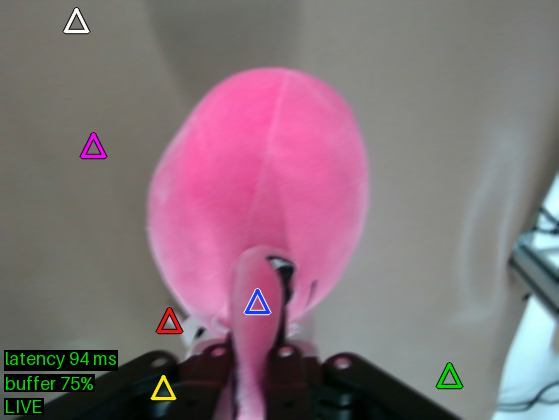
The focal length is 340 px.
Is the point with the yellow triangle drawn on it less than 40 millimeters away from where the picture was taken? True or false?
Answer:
False
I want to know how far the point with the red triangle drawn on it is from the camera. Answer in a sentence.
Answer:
Measured from the camera, the point with the red triangle drawn on it is 595 millimeters away.
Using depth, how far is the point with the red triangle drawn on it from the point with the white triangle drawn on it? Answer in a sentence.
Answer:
The 3D distance between the point with the red triangle drawn on it and the point with the white triangle drawn on it comes to 461 millimeters.
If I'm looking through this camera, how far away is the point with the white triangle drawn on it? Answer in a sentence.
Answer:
Looking through the camera, the point with the white triangle drawn on it is about 378 millimeters away.
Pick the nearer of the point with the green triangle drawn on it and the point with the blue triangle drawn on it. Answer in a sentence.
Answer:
Of the point with the green triangle drawn on it and the point with the blue triangle drawn on it, the lower depth value goes to the point with the blue triangle drawn on it.
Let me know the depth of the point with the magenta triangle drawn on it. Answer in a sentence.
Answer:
From the lens, the point with the magenta triangle drawn on it is about 456 millimeters away.
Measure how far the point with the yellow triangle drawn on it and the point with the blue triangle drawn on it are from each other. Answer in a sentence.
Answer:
In the real scene, the point with the yellow triangle drawn on it and the point with the blue triangle drawn on it are separated by 42 millimeters, point to point.
